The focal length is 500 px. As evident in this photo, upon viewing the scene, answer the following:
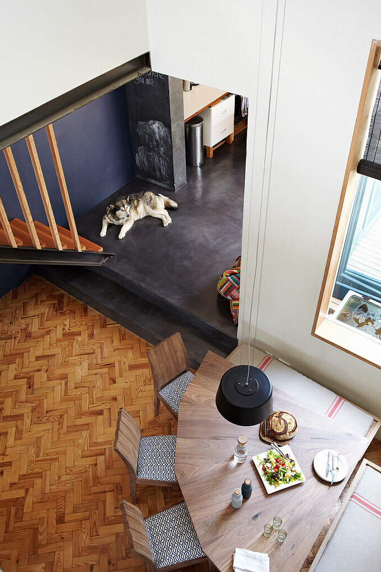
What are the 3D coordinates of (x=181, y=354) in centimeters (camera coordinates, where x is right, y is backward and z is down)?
(-9, -448, 61)

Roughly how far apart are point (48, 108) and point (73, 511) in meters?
3.16

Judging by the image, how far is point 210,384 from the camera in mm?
4081

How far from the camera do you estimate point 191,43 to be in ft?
11.4

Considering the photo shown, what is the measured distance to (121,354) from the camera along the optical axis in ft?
17.5

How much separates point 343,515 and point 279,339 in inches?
61.1

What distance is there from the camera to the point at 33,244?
491 cm

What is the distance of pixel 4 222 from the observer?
4512 millimetres

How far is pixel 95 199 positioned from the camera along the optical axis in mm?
6714

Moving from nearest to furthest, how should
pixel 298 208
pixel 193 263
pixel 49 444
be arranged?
1. pixel 298 208
2. pixel 49 444
3. pixel 193 263

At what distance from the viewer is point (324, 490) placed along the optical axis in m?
3.46

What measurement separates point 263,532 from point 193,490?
21.1 inches

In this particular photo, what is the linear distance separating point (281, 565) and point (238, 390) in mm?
1226

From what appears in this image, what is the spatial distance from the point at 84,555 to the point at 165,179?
459cm

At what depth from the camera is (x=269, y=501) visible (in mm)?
3422

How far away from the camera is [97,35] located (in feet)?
11.0

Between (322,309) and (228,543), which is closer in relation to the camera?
(228,543)

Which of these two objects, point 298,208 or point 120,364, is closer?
point 298,208

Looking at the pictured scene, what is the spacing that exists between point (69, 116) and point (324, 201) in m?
3.60

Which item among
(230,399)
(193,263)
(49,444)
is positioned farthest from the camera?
(193,263)

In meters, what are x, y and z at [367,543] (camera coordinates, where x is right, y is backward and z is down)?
(1.23, -3.45, 1.79)

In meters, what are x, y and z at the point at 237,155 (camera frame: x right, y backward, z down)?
(0.70, -7.45, -1.96)

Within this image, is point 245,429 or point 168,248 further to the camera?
point 168,248
